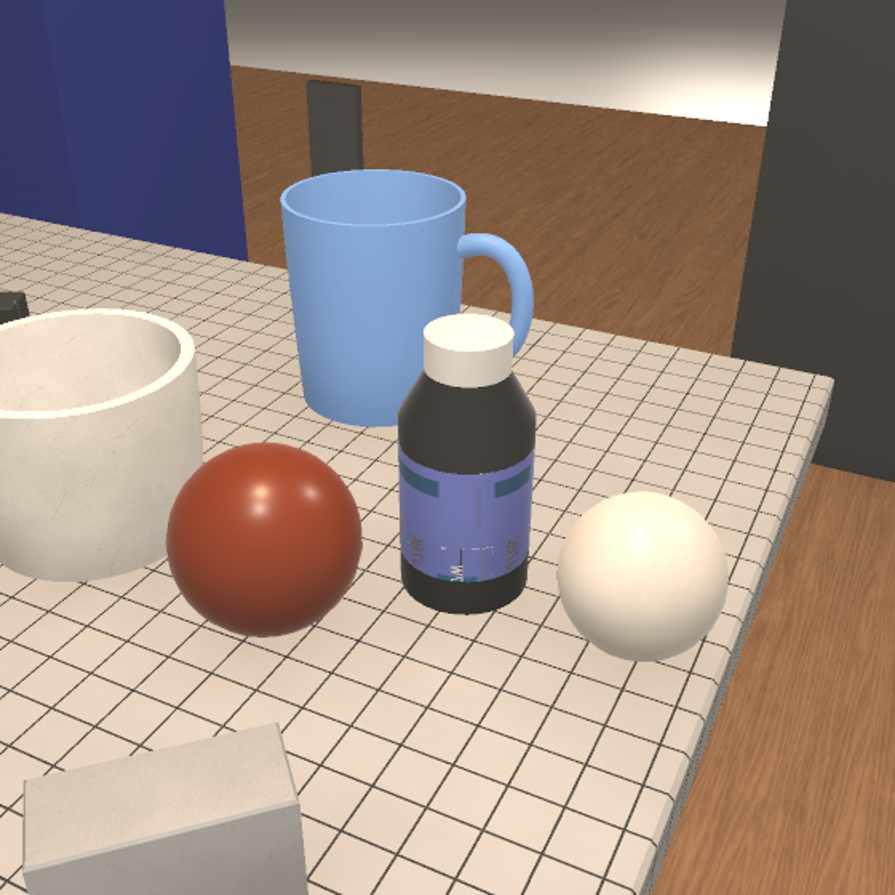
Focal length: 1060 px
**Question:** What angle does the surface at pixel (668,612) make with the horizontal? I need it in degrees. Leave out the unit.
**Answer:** 77

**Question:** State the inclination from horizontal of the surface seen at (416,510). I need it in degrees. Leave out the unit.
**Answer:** 90

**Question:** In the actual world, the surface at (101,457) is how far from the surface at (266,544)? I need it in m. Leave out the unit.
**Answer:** 0.080

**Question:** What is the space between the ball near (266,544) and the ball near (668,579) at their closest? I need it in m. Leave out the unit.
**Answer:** 0.068

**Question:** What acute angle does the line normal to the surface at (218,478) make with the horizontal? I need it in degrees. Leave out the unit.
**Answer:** 66

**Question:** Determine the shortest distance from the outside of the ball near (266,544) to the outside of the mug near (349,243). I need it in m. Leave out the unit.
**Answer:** 0.104

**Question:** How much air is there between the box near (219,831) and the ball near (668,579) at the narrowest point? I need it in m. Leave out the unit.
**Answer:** 0.108

